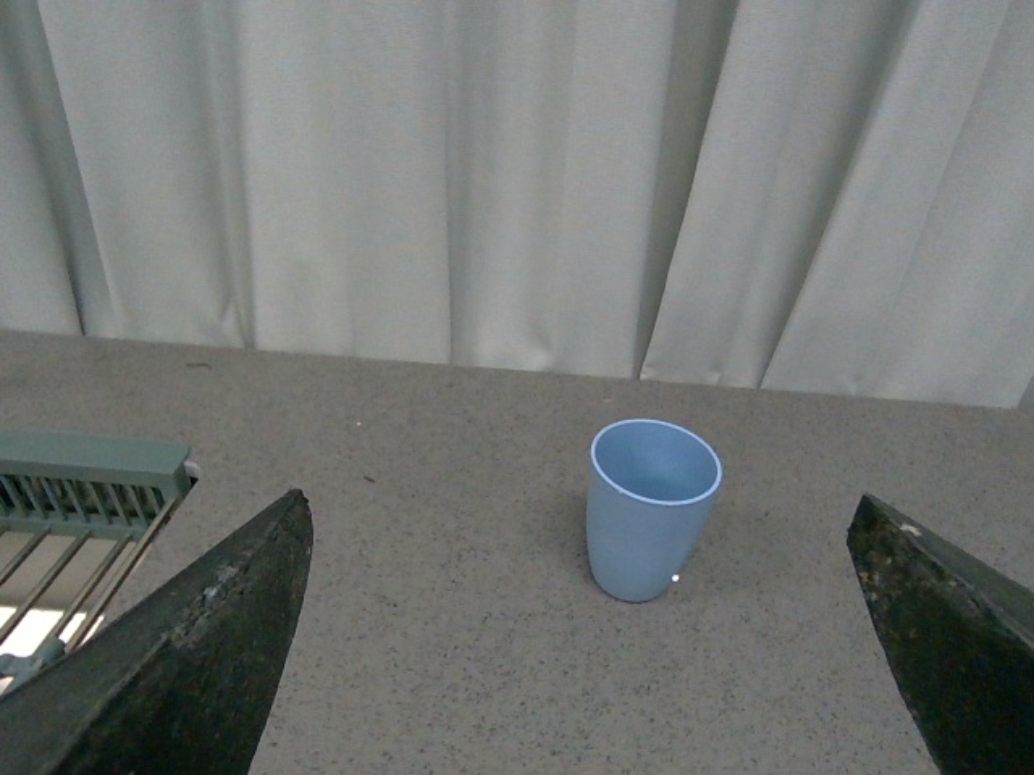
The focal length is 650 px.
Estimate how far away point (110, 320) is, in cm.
66.9
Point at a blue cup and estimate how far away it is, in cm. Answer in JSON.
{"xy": [655, 480], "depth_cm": 43.9}
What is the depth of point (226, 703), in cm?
7.6
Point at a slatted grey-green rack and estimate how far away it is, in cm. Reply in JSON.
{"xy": [84, 488], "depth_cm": 49.5}
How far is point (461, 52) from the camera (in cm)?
51.2
